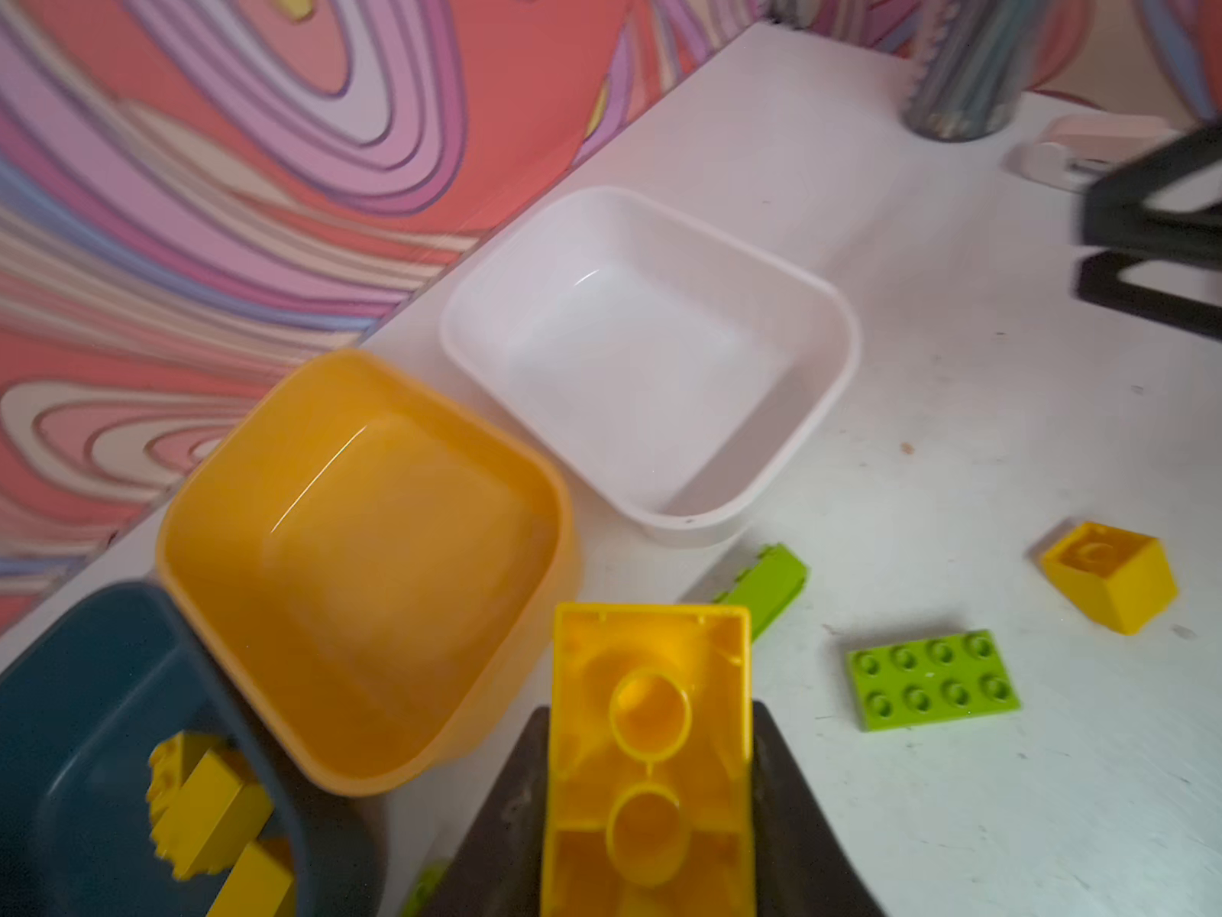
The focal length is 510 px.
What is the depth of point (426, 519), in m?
0.339
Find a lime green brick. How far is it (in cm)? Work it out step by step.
Location: (943, 679)
Endpoints: (854, 693), (1005, 669)
Span in pixels = √((1005 − 854)² + (693 − 669)²) = 153 px
Physical span ≈ 6.5 cm
Depth = focal length × physical span ÷ span in pixels = 510 × 6.5 ÷ 153 = 21.7 cm
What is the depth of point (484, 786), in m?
0.260
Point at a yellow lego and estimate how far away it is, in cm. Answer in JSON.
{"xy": [1106, 568], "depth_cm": 22.8}
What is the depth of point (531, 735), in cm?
8.4
